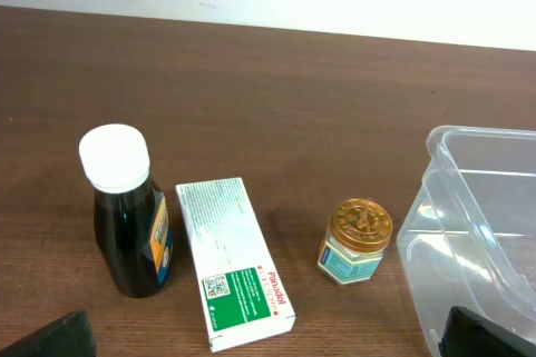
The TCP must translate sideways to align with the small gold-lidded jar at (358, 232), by 6 cm right.
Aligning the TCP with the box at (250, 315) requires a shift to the left.
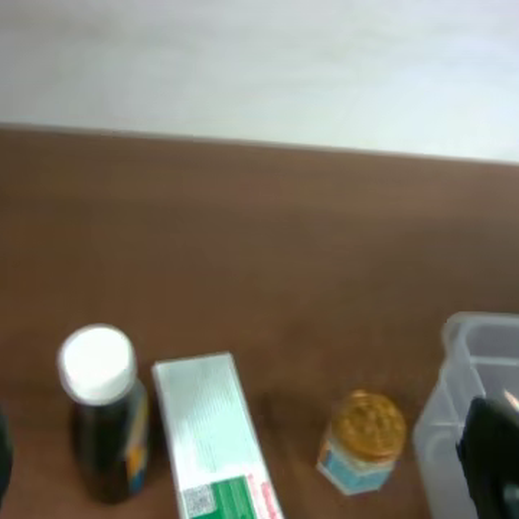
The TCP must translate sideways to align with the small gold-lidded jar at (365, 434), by 7 cm right.
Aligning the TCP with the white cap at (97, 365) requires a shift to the left.
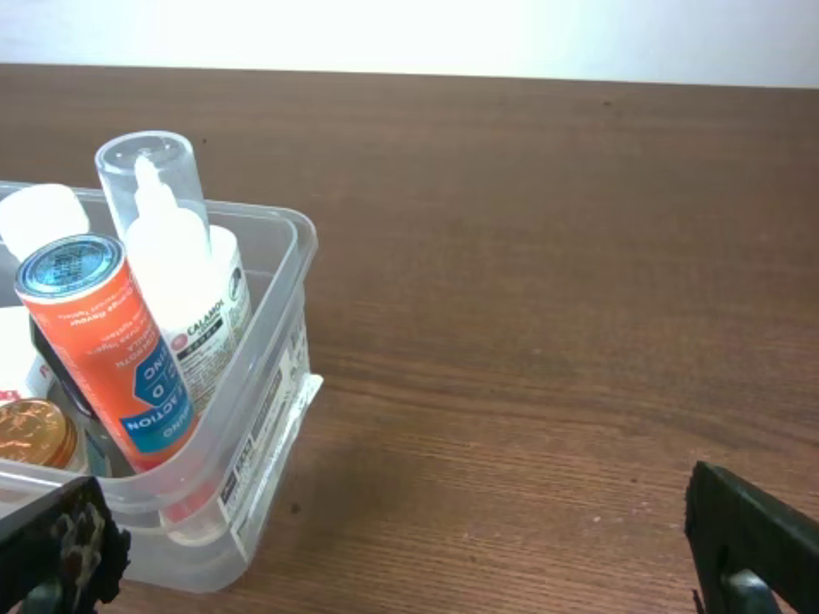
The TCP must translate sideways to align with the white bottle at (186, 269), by 7 cm left.
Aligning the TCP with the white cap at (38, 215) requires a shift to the left.
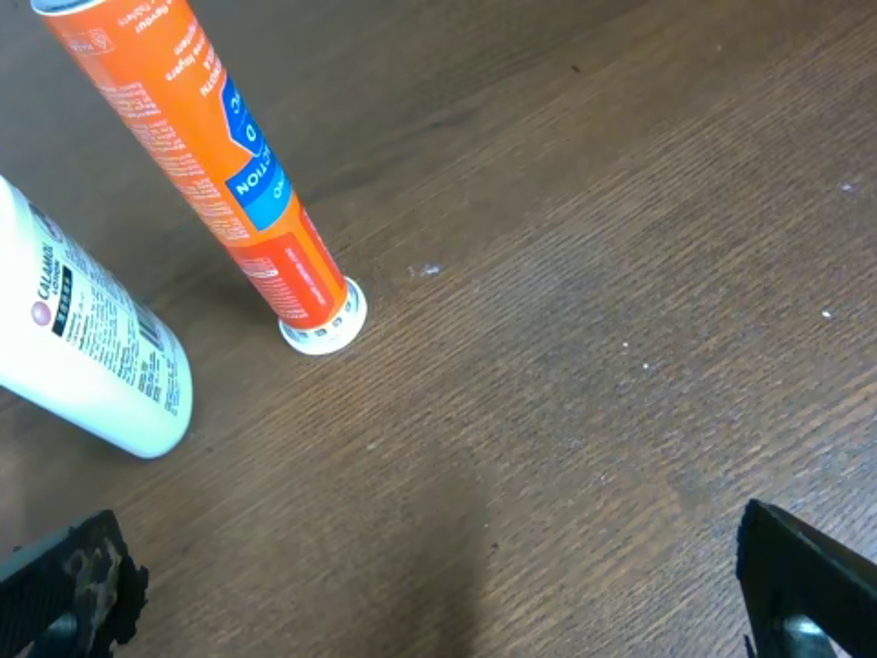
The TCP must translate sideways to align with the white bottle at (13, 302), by 10 cm left.
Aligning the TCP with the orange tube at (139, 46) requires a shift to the left.
